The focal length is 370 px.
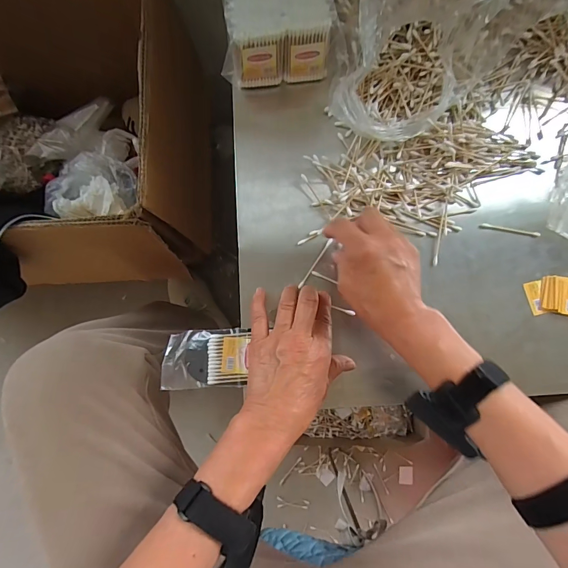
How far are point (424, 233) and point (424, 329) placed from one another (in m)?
0.163

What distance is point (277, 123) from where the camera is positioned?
48.1cm

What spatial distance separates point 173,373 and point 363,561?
273 millimetres

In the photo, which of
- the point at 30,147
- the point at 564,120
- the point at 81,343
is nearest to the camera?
the point at 81,343

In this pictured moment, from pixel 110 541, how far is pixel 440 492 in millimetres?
356

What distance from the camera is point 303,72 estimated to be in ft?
1.465

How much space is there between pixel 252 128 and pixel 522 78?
1.151ft

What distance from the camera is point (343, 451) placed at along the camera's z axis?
841 millimetres

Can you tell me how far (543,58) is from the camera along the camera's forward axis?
1.510 ft

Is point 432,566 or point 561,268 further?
point 561,268

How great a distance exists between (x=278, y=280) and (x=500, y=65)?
1.311ft

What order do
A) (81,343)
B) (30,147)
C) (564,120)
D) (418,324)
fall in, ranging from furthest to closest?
(30,147)
(564,120)
(81,343)
(418,324)

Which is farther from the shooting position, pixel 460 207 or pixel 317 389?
pixel 460 207

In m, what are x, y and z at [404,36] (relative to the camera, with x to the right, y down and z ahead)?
(0.146, -0.299, 0.441)

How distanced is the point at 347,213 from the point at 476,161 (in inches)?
6.76

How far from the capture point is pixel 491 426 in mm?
272

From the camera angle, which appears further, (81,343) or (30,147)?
(30,147)

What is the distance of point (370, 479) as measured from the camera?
32.85 inches

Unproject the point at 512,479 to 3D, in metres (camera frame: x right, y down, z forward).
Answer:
(0.166, 0.142, 0.266)

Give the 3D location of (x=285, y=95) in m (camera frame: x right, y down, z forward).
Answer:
(0.002, -0.243, 0.470)

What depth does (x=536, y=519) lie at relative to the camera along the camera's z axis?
260 mm

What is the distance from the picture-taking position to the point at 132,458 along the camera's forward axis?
364 millimetres

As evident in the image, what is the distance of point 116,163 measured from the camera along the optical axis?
24.45 inches
